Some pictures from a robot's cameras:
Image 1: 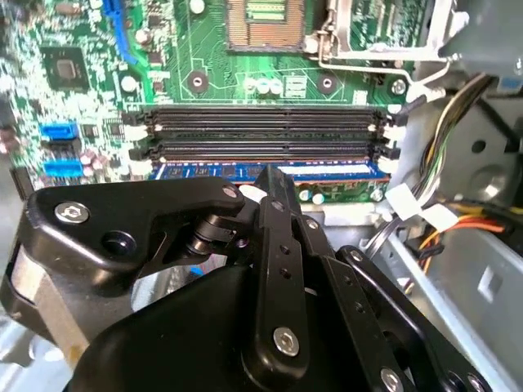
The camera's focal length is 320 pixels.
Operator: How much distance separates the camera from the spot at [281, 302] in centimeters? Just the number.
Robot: 7.3
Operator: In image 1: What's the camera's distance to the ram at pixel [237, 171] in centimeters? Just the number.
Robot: 18.7
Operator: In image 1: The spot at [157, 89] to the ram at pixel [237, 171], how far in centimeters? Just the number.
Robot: 6.6
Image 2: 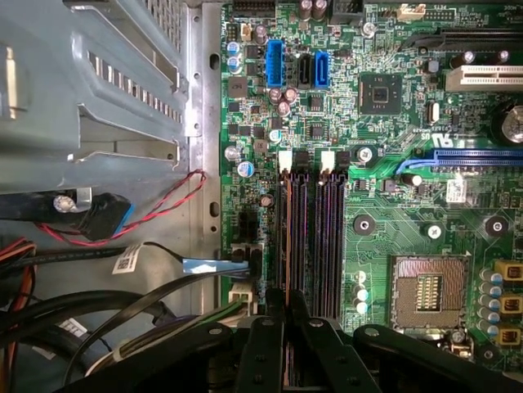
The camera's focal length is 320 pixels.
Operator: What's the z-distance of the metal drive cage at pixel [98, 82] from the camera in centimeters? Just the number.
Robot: 8.5
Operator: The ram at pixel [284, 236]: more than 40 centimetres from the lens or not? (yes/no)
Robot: No.
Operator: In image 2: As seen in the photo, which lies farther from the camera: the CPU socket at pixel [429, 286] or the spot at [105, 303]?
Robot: CPU socket at pixel [429, 286]
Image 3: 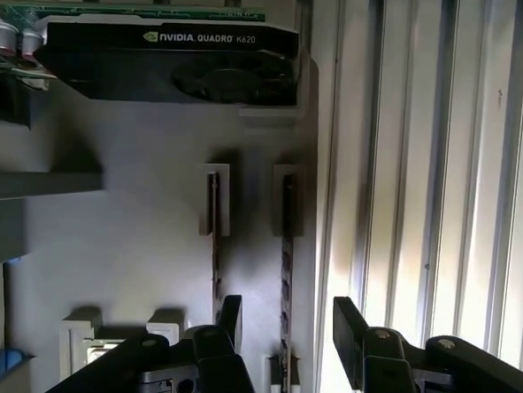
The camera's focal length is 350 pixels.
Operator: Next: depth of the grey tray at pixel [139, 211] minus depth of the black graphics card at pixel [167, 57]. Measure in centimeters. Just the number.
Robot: 7.2
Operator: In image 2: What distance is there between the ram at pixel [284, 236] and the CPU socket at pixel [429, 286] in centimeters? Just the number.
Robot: 8.9
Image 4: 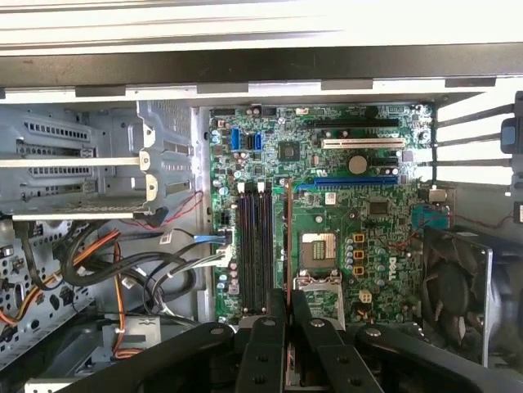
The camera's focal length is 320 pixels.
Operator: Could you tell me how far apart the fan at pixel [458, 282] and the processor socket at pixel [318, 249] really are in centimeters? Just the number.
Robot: 14.2
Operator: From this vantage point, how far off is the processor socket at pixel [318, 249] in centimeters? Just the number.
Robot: 36.4
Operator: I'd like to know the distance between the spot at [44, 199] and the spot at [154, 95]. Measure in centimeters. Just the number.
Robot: 16.3
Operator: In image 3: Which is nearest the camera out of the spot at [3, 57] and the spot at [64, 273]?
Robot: spot at [3, 57]
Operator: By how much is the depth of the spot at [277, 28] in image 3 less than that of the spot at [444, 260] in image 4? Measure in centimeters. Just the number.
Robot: 16.2
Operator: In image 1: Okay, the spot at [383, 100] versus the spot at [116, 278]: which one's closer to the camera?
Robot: spot at [116, 278]
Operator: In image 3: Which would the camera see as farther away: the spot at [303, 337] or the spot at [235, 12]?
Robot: spot at [303, 337]
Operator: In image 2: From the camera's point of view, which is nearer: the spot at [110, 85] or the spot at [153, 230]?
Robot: spot at [110, 85]
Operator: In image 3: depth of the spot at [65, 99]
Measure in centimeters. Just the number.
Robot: 18.6
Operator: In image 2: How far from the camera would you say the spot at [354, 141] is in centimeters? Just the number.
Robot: 17.7
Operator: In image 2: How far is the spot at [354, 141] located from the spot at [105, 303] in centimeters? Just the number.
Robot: 15.5
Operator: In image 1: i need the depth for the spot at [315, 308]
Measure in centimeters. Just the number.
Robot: 8.8
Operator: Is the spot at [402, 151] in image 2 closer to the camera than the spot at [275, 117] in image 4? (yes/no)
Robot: Yes.
